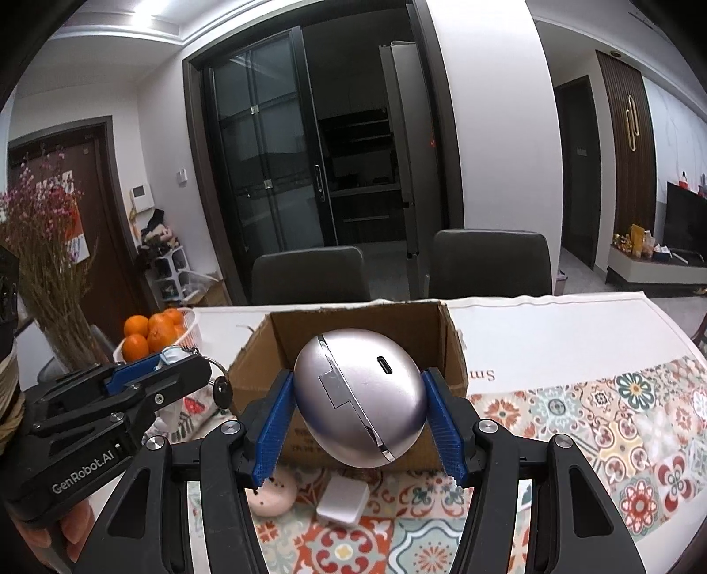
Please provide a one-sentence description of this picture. A black robotic gripper with blue pads holds a rounded, shiny silver object in front of an open cardboard box on a table with a patterned covering, with chairs and a doorway beyond.
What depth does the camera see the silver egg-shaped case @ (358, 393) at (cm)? 9.1 cm
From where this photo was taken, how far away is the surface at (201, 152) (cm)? 132.8 cm
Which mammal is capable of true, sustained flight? The bat is the only mammal capable of true, sustained flight.
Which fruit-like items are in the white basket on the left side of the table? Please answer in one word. Oranges
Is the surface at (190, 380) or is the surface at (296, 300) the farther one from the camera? the surface at (296, 300)
